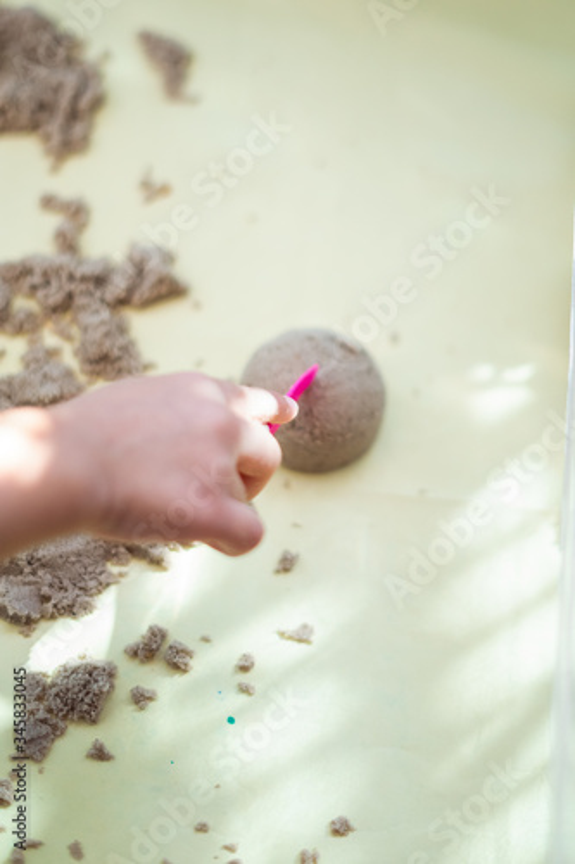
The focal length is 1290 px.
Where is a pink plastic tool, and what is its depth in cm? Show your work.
Location: (297, 391)
Edges: (270, 431), (316, 363)
Size in the image = √((316 - 270)² + (431 - 363)²) = 82 px
True size ≈ 3.0 cm
Depth = focal length × true size / size in the image = 1290 × 3.0 / 82 = 47.2 cm
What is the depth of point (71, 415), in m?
0.35
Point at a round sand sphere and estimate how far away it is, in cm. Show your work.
Location: (325, 400)
Edges: (292, 330), (349, 462)
Size in the image = √((349 - 292)² + (462 - 330)²) = 144 px
True size ≈ 5.4 cm
Depth = focal length × true size / size in the image = 1290 × 5.4 / 144 = 48.4 cm
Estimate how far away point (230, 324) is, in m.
0.54
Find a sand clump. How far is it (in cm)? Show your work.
Location: (64, 702)
Edges: (12, 757), (107, 660)
Size in the image = √((107 - 12)² + (757 - 660)²) = 136 px
True size ≈ 4.8 cm
Depth = focal length × true size / size in the image = 1290 × 4.8 / 136 = 45.5 cm
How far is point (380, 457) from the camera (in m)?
0.52
